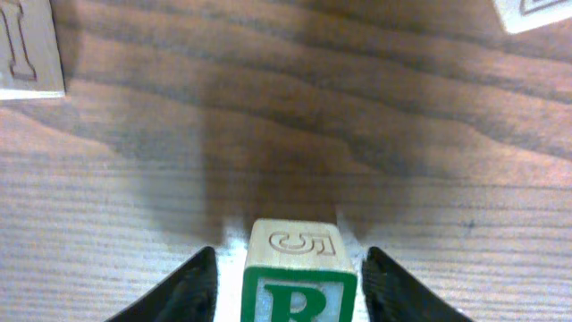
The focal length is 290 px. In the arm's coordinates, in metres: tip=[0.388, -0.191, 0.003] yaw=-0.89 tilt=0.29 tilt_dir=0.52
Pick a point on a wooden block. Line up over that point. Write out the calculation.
Wooden block: at (300, 278)
Going straight down, the gripper lands at: (285, 264)
Gap right in the picture ~ 0.003 m
Gap up in the picture ~ 0.007 m, ignoring height (the point only appears below the landing spot because of the viewpoint)
Picture right, in the arm's axes = (cos(yaw), sin(yaw)) = (cos(-0.89), sin(-0.89)) = (0.629, -0.777)
Picture up, in the arm's axes = (-sin(yaw), cos(yaw)) = (0.777, 0.629)
Move = gap right * picture right + gap up * picture up = 0.003 * (0.629, -0.777) + 0.007 * (0.777, 0.629) = (0.007, 0.002) m
Goal = tip + move = (0.388, -0.191) + (0.007, 0.002) = (0.395, -0.189) m
Distance to move = sqrt(0.007**2 + 0.002**2) = 0.007 m
Lined up already (within 0.02 m)? 0.007 < 0.02, so yes
